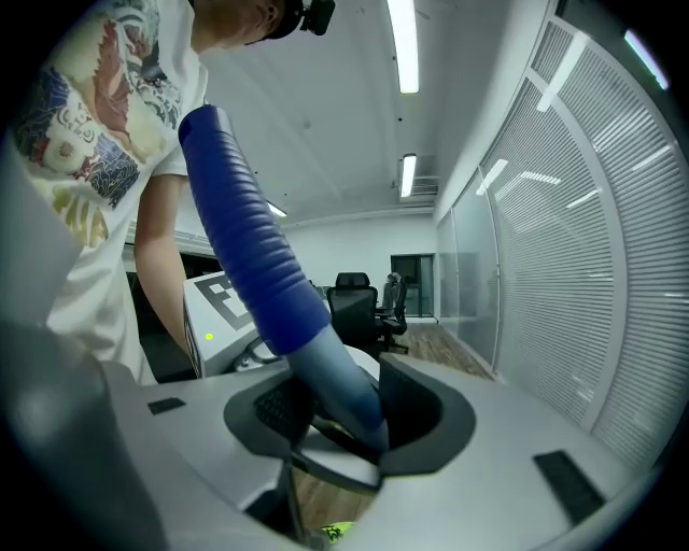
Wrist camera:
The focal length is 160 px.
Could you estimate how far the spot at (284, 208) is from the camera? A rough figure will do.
4.4 metres
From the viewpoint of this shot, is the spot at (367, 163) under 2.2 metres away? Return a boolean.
false
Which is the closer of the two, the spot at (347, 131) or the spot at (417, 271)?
the spot at (347, 131)
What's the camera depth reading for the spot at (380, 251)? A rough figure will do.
4.2 metres
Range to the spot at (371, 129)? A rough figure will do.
2.1 metres
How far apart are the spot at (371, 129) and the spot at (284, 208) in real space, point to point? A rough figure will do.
3.2 metres
